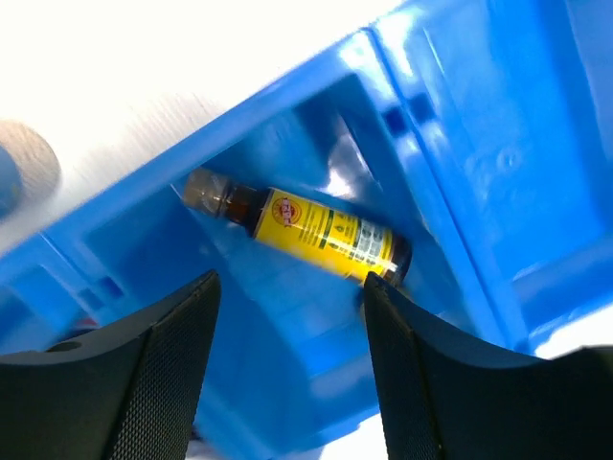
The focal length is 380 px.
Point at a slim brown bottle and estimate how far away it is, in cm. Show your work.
Location: (341, 243)
Edges: (186, 187), (408, 268)
Size in the image = sqrt((408 - 186)^2 + (268 - 187)^2) = 236 px
Real size ≈ 14.8 cm
Distance from the camera = focal length * real size / size in the image = 380 * 14.8 / 236 = 23.8 cm
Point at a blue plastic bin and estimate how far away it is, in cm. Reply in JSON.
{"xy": [420, 138], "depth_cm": 14.6}
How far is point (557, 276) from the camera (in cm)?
28.0
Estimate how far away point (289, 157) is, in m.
0.25
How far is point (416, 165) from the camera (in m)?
0.15
